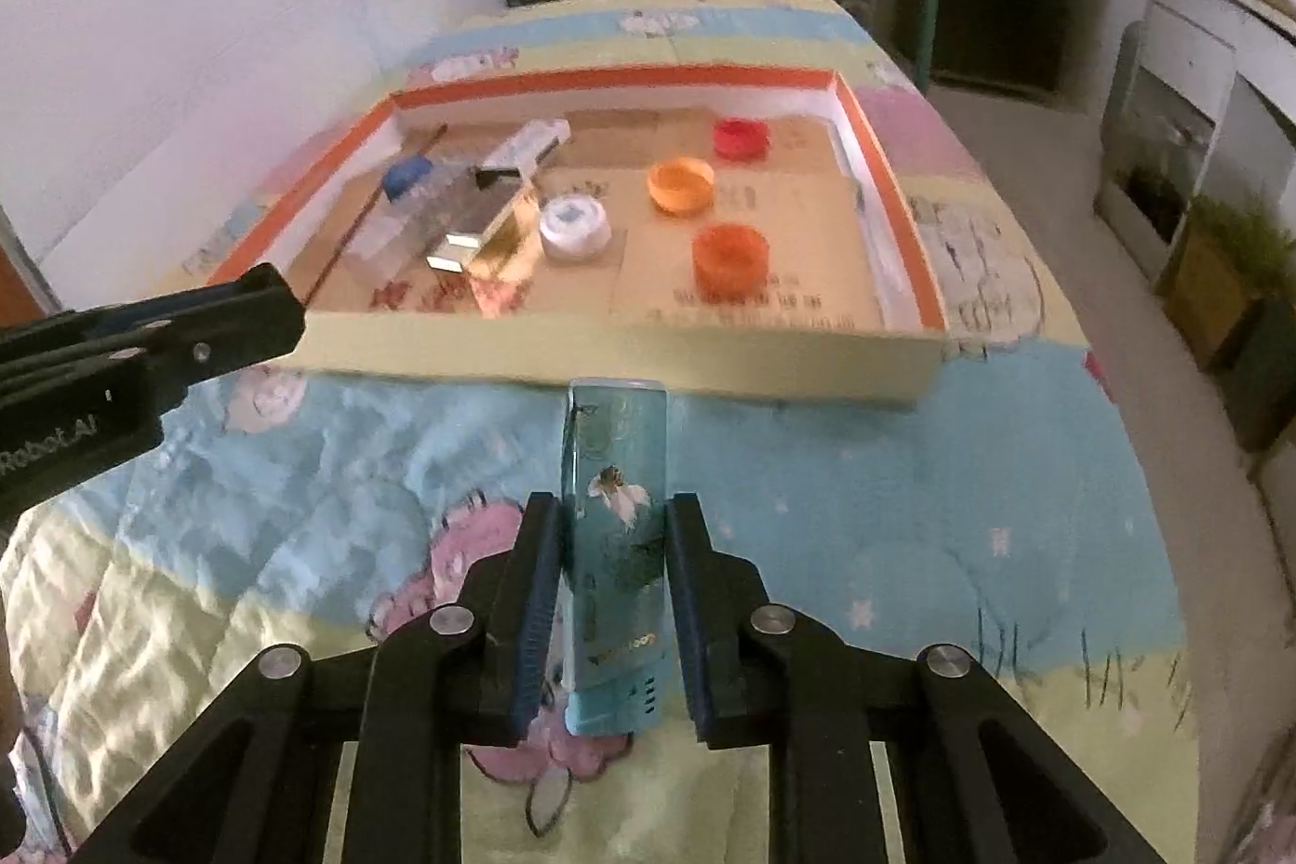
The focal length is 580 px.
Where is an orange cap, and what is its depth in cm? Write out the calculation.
Pixel: (682, 187)
Edges: (648, 186), (714, 186)
Size in pixels = 714 - 648 = 66 px
Actual size ≈ 3.0 cm
Depth = focal length * actual size / size in pixels = 580 * 3.0 / 66 = 26.4 cm
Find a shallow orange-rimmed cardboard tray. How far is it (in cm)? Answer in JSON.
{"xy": [640, 300], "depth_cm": 21.6}
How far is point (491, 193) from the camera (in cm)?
24.4
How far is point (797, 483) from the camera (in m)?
0.159
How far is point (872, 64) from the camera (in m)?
0.396
